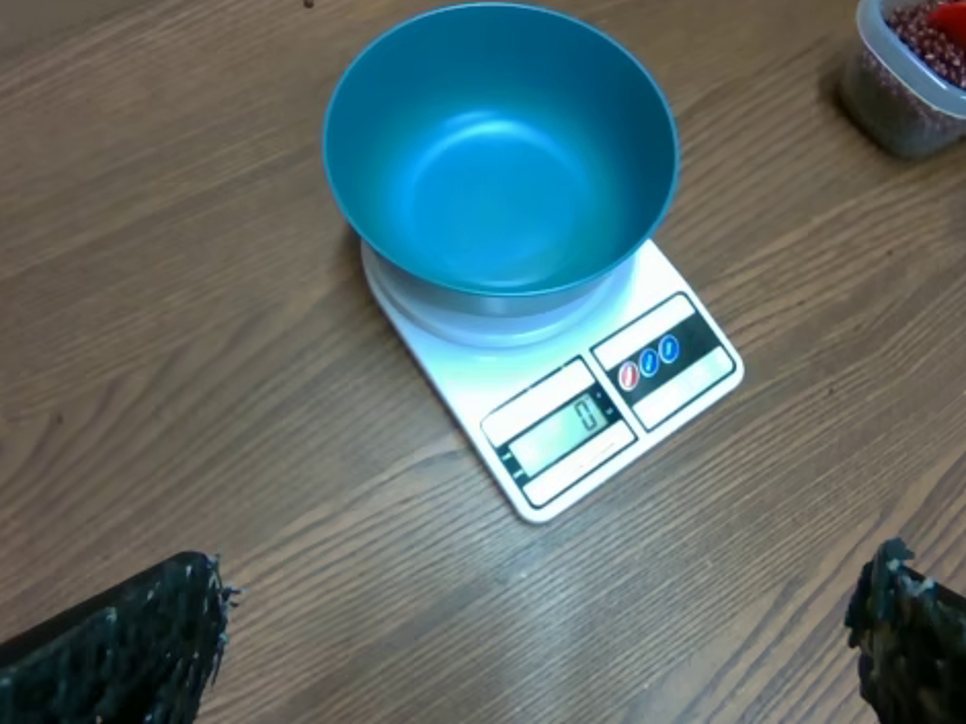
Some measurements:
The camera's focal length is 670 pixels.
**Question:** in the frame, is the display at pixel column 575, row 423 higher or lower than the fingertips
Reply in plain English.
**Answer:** In the frame, the display at pixel column 575, row 423 appears higher than the fingertips.

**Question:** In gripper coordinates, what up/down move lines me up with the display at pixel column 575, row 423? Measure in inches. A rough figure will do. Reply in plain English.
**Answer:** In the gripper's own frame, the vertical correction needed to align with the display at pixel column 575, row 423 is 5 in down.

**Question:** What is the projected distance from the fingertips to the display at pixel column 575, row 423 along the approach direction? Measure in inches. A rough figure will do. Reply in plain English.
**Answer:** Only counting the approach direction, the display at pixel column 575, row 423 is forward of the fingertip plane by 9 in.

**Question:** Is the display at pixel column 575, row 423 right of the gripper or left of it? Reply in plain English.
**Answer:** To center on the display at pixel column 575, row 423, the arm must translate right.

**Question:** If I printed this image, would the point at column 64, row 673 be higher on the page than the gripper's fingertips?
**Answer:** No.

